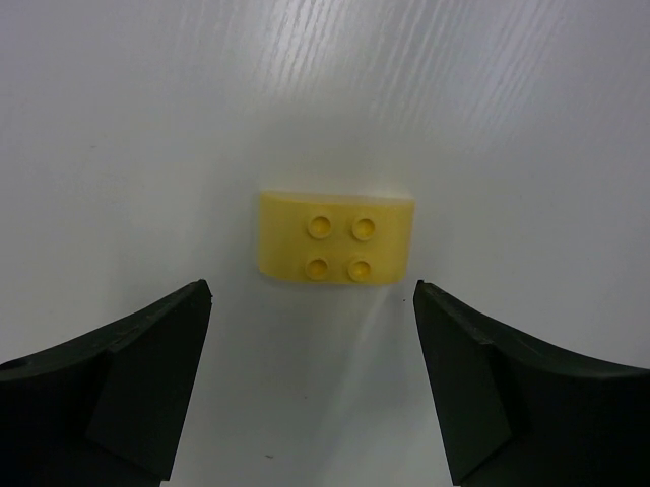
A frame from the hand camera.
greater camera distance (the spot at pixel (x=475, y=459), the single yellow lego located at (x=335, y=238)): the single yellow lego located at (x=335, y=238)
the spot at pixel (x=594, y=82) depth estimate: 158 mm
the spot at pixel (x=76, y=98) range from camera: 145 mm
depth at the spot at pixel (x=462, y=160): 163 mm
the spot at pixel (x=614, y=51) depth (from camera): 155 mm
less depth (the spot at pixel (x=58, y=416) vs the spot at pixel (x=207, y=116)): the spot at pixel (x=58, y=416)
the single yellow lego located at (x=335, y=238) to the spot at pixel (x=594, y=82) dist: 122 mm
